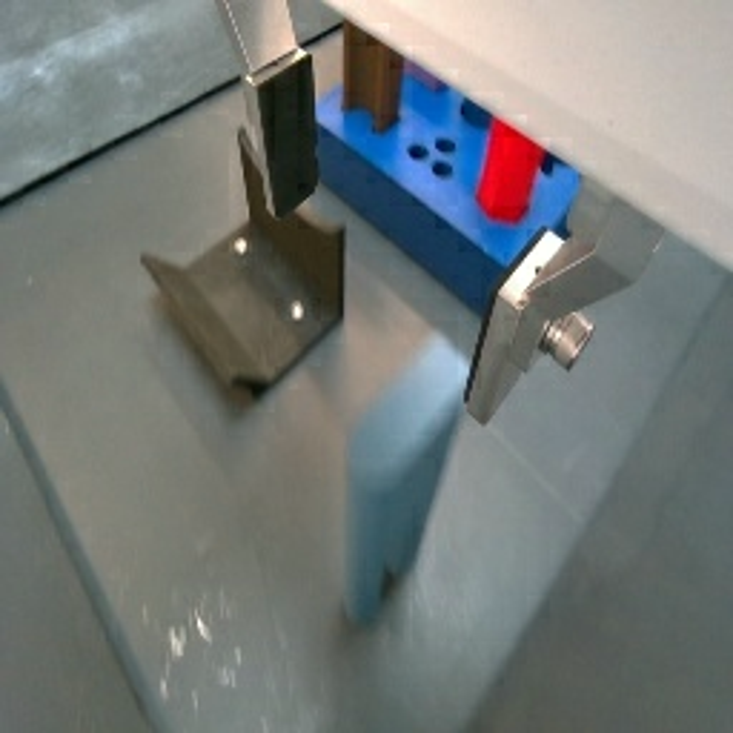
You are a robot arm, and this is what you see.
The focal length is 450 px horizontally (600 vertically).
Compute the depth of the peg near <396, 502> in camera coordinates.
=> roughly 16.4 cm
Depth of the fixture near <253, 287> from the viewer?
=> roughly 37.0 cm
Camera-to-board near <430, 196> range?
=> roughly 36.2 cm
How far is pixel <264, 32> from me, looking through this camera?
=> roughly 13.2 cm
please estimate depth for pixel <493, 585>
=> roughly 27.6 cm
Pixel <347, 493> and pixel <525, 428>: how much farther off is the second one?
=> roughly 16.3 cm
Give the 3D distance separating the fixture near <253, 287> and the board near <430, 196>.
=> roughly 15.6 cm
